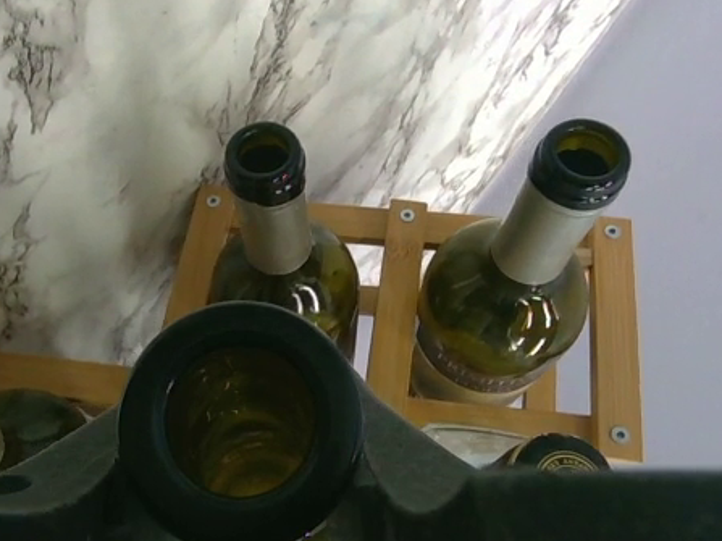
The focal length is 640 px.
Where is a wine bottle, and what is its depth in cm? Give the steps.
Pixel: (503, 296)
Edge pixels: (446, 240), (585, 281)
Size in the image = sqrt((585 - 446)**2 + (281 - 240)**2) = 145 px
Real size ~ 6.3 cm
Depth = focal length * real size / size in the image = 640 * 6.3 / 145 = 27.8 cm
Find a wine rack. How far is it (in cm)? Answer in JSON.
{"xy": [406, 228], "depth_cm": 33.6}
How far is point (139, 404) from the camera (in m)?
0.089
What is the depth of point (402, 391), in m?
0.298
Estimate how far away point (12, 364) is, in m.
0.320
